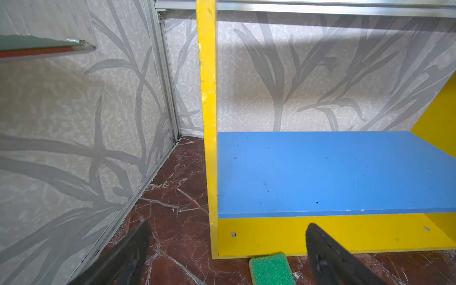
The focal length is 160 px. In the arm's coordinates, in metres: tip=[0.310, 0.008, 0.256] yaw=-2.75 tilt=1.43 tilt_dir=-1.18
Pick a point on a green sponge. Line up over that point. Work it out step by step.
Green sponge: at (269, 268)
Where the gripper would land: below the picture
Offset right in the picture ≈ 0.085 m
Offset up in the picture ≈ 0.061 m
Picture right, in the arm's axes = (cos(yaw), sin(yaw)) = (cos(-2.75), sin(-2.75)) = (-0.924, -0.382)
Picture up, in the arm's axes = (-sin(yaw), cos(yaw)) = (0.382, -0.924)
Move = offset right × picture right + offset up × picture up = 0.085 × (-0.924, -0.382) + 0.061 × (0.382, -0.924) = (-0.055, -0.089) m
New position = tip + move = (0.310, 0.008) + (-0.055, -0.089) = (0.255, -0.081) m
Distance to move = √((-0.055)² + (-0.089)²) = 0.105 m
Lined up before the move (within 0.02 m)? 0.105 ≥ 0.02, so no
